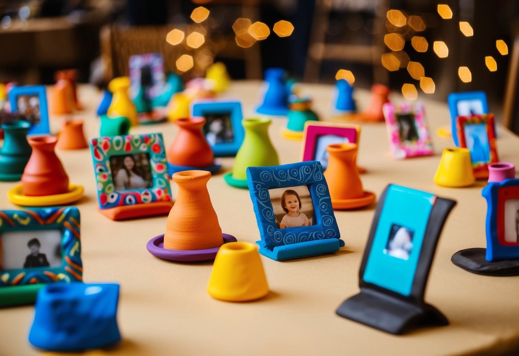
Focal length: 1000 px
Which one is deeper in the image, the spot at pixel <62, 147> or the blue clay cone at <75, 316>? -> the spot at pixel <62, 147>
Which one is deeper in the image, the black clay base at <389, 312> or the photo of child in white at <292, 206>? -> the photo of child in white
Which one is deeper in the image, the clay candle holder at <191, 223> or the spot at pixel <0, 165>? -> the spot at pixel <0, 165>
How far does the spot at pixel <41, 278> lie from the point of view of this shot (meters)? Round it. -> 0.89 meters
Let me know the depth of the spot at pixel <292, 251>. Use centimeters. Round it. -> 99 centimeters
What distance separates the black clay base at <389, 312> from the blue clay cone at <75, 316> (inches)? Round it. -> 10 inches
